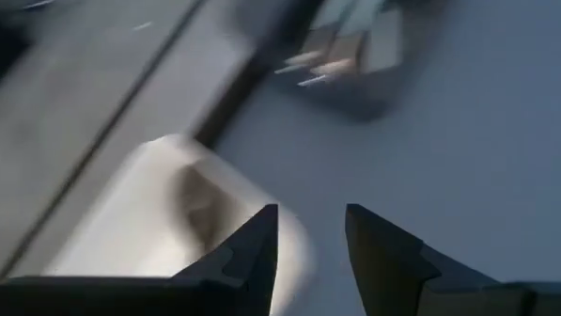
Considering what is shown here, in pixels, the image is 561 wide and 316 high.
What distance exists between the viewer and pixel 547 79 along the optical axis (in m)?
0.22

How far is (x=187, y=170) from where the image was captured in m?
0.19

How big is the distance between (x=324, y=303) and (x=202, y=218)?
0.11 m

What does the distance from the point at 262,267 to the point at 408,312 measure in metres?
0.03

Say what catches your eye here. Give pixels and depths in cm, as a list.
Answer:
- white bin [158,225]: 18.4 cm

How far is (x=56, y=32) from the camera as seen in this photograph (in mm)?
1968

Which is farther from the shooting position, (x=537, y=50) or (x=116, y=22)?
(x=116, y=22)

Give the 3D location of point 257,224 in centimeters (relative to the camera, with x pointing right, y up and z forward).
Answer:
(-0.7, -1.9, 8.6)

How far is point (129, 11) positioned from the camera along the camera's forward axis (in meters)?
1.82

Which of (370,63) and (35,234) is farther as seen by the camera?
(35,234)

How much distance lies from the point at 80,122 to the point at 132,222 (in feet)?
5.72

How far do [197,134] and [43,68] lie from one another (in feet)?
7.13

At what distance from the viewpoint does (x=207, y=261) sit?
0.06 metres

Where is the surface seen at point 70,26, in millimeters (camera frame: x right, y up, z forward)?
(-1348, 840, 1952)

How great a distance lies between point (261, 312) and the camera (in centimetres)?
7.2

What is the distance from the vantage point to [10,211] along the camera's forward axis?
1.57 meters

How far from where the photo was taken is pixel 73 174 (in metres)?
1.51

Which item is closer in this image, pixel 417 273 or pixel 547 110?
pixel 417 273
